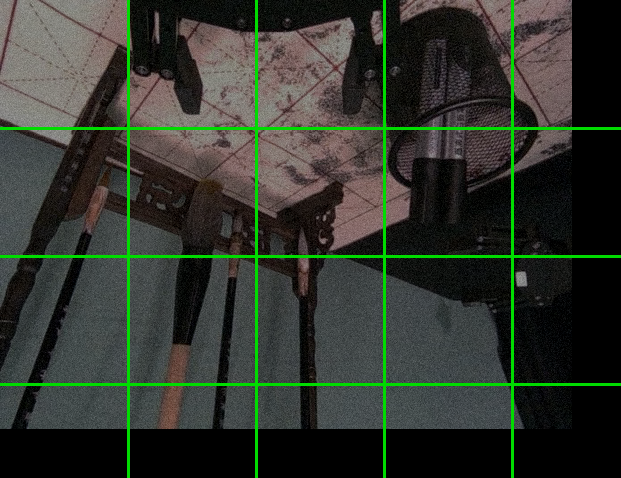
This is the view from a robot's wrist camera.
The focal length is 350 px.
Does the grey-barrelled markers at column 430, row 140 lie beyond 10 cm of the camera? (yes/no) yes
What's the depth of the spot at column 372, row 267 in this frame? 61.6 cm from the camera.
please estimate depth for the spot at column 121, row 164 Roughly 35.0 cm from the viewpoint.
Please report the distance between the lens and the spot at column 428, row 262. Close to 59.9 cm.
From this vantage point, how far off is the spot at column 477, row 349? The depth is 78.5 cm.
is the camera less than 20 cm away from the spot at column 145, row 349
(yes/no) no
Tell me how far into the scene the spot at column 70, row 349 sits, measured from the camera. Maybe 29.7 cm.
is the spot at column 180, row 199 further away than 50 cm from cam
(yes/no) no
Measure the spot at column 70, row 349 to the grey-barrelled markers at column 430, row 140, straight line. ~33.3 cm
